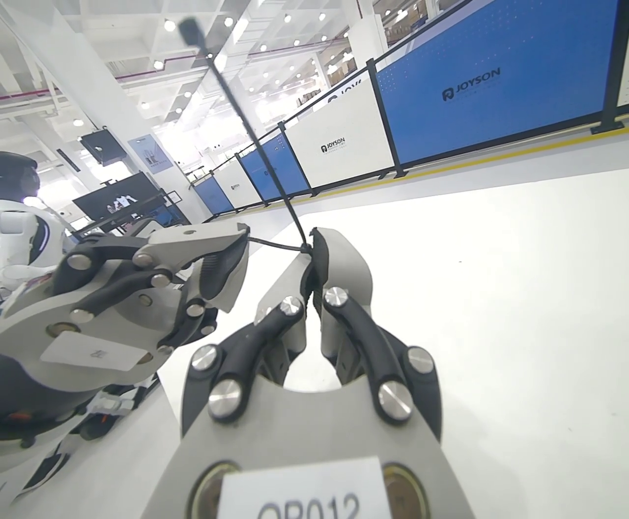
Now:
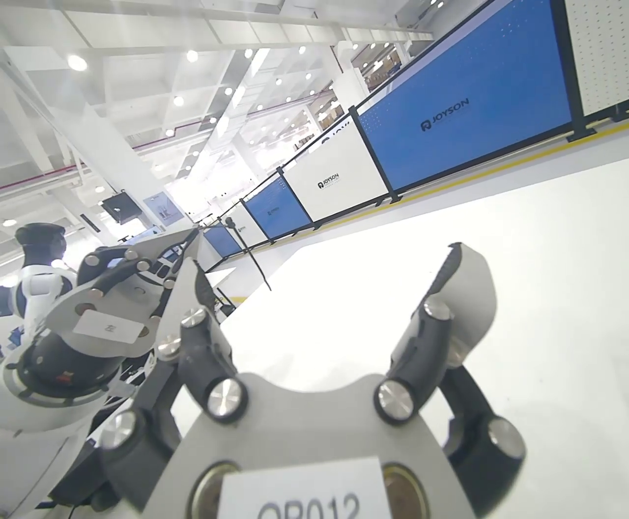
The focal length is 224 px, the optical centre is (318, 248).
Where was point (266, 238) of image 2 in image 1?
[260, 199]
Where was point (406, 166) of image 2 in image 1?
[418, 138]
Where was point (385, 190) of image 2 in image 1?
[391, 163]
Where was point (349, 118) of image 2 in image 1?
[362, 75]
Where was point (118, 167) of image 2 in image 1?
[98, 99]
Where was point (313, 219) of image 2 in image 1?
[312, 185]
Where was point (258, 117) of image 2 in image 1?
[260, 59]
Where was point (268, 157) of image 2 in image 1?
[268, 109]
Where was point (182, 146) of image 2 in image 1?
[172, 83]
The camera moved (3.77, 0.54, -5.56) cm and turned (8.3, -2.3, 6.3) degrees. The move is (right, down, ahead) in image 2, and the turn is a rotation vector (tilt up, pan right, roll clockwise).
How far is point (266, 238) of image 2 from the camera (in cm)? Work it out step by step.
Match in image 1: (260, 199)
Lens distortion: small
Corrected for the turn = (260, 199) rotated by (-8.3, 2.3, -6.3) degrees = (267, 238)
Shift in x = 267 − 266 = 1 px, too small to triangulate
Estimated depth ≈ 404.9 cm
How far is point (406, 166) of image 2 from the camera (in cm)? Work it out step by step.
Match in image 1: (418, 138)
Lens distortion: small
Corrected for the turn = (418, 138) rotated by (-8.3, 2.3, -6.3) degrees = (412, 164)
Shift in x = 412 − 406 = 6 px, too small to triangulate
Estimated depth ≈ 218.5 cm
